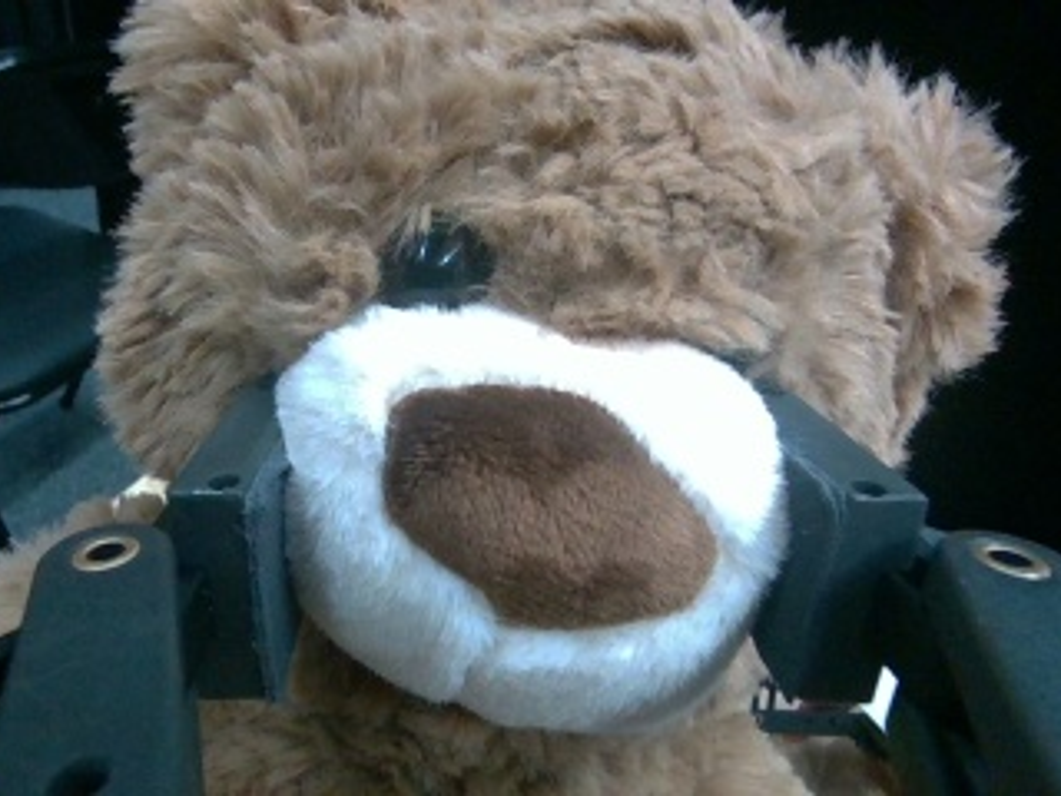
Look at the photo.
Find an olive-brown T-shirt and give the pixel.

I don't see any olive-brown T-shirt in this image.

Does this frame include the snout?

yes

